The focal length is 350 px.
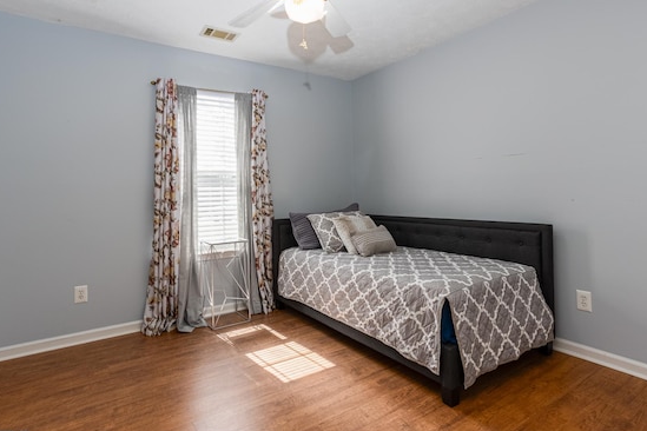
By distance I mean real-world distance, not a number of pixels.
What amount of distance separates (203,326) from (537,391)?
98.3 inches

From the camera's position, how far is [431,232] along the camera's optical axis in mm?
3068

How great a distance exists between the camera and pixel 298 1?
168 centimetres

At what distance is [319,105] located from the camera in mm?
3913

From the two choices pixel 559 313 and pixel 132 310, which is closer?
pixel 559 313

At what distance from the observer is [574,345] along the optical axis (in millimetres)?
2331

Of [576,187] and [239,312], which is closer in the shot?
[576,187]

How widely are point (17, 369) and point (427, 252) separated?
9.82ft

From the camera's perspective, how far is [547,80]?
2372 millimetres

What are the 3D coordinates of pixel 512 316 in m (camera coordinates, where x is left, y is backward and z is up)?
(-1.12, -2.09, -0.60)

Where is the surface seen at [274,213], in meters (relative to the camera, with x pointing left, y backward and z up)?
(0.50, -3.61, 0.02)

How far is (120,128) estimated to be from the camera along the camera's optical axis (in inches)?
113

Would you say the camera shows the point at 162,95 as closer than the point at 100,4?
No

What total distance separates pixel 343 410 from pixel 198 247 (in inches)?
76.8

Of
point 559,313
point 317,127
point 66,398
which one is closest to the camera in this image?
point 66,398

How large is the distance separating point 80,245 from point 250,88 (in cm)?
199

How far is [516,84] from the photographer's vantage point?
2553mm

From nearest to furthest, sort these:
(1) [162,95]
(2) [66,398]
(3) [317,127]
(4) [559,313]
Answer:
(2) [66,398] < (4) [559,313] < (1) [162,95] < (3) [317,127]

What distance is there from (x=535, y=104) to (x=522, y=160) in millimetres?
402

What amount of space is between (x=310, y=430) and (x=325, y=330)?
1270 millimetres

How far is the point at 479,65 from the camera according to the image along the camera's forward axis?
9.15 feet

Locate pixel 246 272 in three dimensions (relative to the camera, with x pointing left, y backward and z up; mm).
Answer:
(728, -3402, -542)

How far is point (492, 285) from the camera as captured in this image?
2.04 meters
